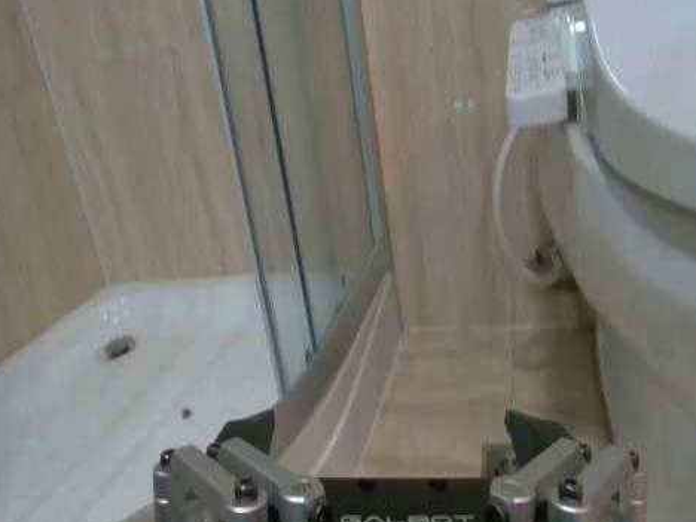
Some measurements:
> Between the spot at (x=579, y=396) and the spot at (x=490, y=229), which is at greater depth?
the spot at (x=490, y=229)
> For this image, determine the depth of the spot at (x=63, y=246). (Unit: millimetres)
1337 mm
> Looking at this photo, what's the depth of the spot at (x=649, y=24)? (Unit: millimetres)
475 mm
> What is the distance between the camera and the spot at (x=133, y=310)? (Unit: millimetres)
1362 mm
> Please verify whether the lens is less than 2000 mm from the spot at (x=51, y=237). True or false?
true
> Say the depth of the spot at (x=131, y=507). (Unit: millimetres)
783 mm
